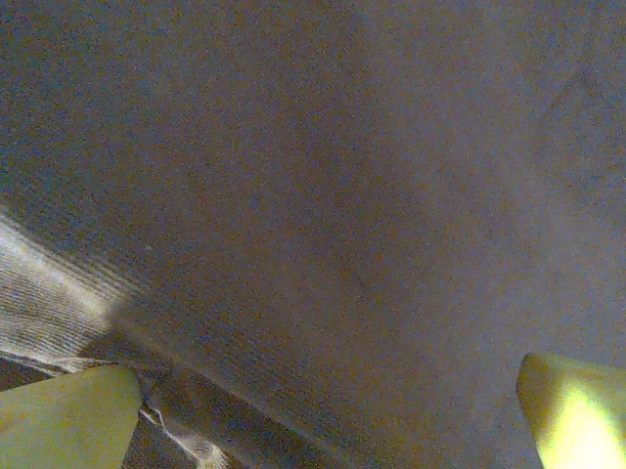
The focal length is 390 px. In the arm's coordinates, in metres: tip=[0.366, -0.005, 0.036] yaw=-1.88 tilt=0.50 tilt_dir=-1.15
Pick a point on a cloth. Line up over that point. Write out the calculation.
Cloth: pixel (323, 195)
Where the gripper would land: (300, 351)
Offset right in the image: about 0.013 m
Offset up in the image: about 0.044 m
Image right, in the arm's axes = (cos(yaw), sin(yaw)) = (cos(-1.88), sin(-1.88)) = (-0.304, -0.953)
Image up, in the arm's axes = (-sin(yaw), cos(yaw)) = (0.953, -0.304)
Move = offset right * image right + offset up * image up = 0.013 * (-0.304, -0.953) + 0.044 * (0.953, -0.304) = (0.038, -0.026) m
Target = tip + move = (0.366, -0.005) + (0.038, -0.026) = (0.404, -0.031) m
Distance to move = sqrt(0.038^2 + (-0.026)^2) = 0.046 m
Lined up before the move (within 0.02 m)? 0.046 >= 0.02, so no
